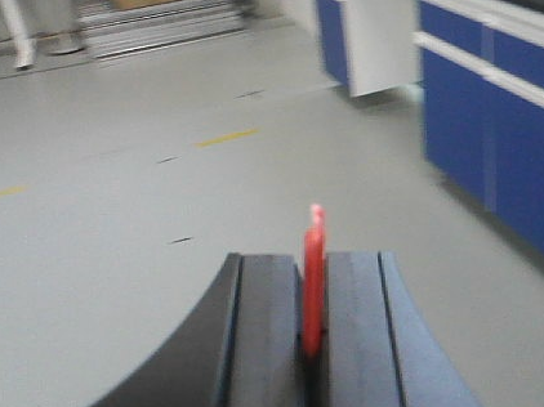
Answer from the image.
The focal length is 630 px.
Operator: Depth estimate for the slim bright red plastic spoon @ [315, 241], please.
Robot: 0.11m
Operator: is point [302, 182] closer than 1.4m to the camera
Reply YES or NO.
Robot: NO
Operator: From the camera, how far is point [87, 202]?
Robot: 2.31m
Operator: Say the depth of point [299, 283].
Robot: 0.11m
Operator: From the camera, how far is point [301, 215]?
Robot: 2.05m
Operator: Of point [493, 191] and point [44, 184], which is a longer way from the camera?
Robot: point [44, 184]
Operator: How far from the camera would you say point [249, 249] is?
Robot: 1.93m
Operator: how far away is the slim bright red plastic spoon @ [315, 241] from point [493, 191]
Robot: 1.75m
